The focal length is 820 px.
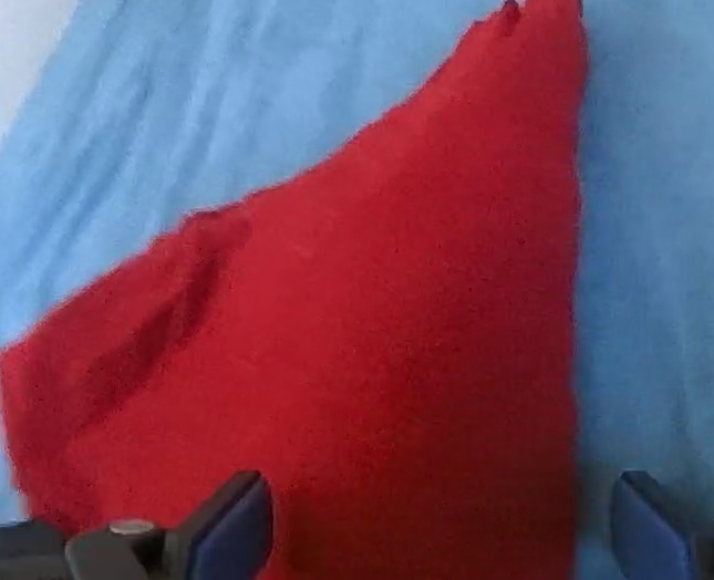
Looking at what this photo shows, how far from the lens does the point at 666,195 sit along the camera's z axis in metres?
0.201

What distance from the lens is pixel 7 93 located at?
116.5 centimetres

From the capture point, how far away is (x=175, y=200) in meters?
0.459

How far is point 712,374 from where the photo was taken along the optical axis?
0.165 metres

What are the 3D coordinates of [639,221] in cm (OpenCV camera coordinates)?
(7.2, -1.8, 20.4)

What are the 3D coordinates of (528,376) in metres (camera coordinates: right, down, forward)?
(0.036, 0.018, 0.172)

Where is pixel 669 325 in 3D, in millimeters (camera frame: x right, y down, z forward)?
(71, 8, 180)

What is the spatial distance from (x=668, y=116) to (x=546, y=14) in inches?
1.95

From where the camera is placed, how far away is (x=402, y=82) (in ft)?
1.115

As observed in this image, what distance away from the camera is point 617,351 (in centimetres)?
18.8

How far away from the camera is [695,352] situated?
0.562 ft

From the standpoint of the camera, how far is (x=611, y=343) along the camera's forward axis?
191mm

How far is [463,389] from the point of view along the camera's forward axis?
0.168 metres
